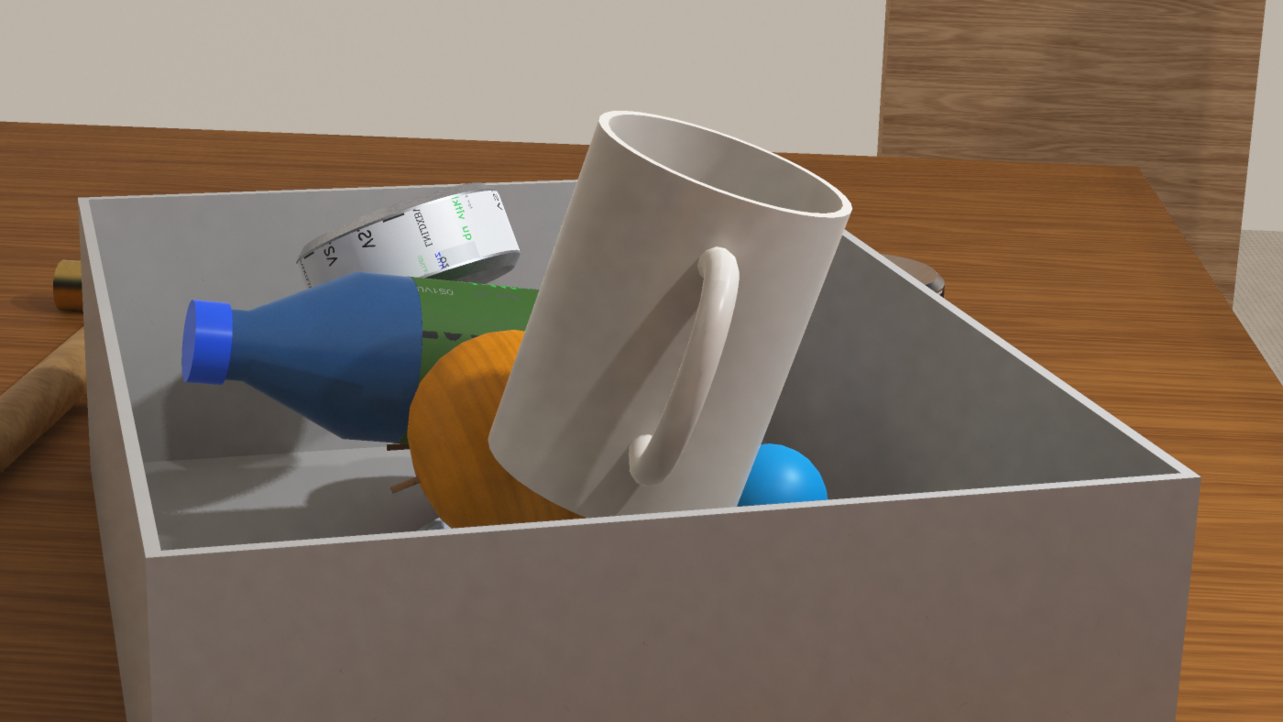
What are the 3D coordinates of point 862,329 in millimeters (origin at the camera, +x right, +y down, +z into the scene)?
(88, -13, 912)

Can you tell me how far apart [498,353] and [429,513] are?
0.601ft

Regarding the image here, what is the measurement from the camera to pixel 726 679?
64.3 centimetres

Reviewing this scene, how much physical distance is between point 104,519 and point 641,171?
30.5 cm

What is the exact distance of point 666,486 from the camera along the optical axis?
2.269ft

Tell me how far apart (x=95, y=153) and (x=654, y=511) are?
0.98 m

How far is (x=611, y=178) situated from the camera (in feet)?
2.22

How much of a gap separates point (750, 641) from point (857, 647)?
0.107 ft

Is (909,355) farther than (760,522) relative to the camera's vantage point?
Yes

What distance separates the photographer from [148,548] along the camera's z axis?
59.3 centimetres

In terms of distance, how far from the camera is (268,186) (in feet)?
4.92

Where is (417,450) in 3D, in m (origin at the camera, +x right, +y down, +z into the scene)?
(-0.076, 0.030, 0.780)

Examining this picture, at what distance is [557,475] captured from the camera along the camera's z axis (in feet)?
2.27

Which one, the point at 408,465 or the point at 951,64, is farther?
the point at 951,64

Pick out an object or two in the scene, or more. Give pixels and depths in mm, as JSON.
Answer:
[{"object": "can", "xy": [420, 240], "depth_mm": 876}]

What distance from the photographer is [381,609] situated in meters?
0.61

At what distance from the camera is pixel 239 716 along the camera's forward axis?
607 millimetres

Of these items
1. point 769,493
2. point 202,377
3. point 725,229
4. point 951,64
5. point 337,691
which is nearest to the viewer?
point 337,691
